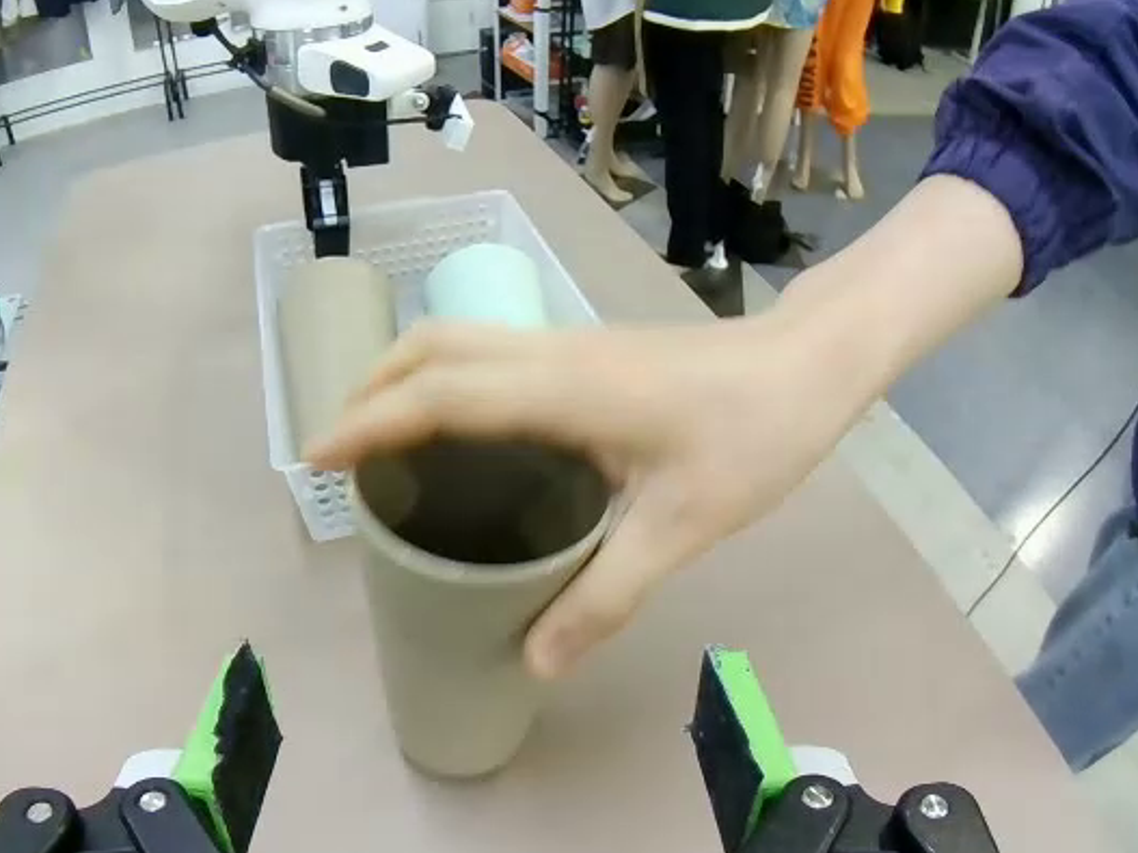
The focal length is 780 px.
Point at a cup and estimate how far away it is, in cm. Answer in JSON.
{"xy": [484, 281], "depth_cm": 49.0}
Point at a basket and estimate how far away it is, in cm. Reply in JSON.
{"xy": [402, 238], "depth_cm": 63.2}
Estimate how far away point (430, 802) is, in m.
0.34
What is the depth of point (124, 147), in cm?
312.9
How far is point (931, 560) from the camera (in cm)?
143.9
